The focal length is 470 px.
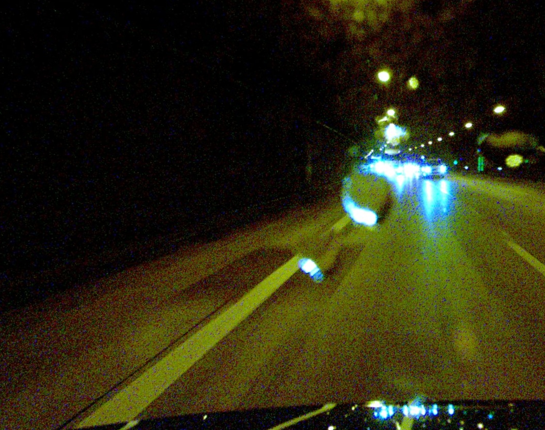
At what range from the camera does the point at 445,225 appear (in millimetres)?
11246

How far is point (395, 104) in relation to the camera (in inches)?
1134

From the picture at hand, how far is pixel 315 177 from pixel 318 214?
12.4 metres

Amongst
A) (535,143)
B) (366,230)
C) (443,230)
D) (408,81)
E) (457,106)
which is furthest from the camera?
(535,143)

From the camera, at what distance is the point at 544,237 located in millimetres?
8567

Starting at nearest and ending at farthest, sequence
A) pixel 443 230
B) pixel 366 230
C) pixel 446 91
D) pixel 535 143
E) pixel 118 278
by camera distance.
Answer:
pixel 118 278
pixel 443 230
pixel 366 230
pixel 446 91
pixel 535 143

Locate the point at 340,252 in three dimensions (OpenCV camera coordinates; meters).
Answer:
(1.28, 0.74, 9.02)

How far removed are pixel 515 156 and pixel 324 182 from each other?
67.8 ft

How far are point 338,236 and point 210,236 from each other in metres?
3.00

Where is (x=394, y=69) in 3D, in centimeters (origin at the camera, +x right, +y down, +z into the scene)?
(471, -580, 1775)

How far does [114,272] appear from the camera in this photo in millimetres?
8427

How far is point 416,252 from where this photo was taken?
836 cm

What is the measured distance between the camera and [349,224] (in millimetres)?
12808

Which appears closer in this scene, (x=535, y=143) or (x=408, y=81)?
(x=408, y=81)

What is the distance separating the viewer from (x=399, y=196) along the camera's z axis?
21.8 metres

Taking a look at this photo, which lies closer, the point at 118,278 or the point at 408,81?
the point at 118,278

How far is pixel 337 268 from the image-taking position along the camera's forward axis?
7.67 metres

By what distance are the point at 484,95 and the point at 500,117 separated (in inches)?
294

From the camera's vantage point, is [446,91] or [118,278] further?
[446,91]

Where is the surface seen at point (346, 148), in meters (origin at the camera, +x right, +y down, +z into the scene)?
(6.95, -6.35, 44.71)

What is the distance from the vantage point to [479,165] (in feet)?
184

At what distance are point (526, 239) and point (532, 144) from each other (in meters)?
30.5

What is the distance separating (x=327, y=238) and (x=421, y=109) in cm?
2210
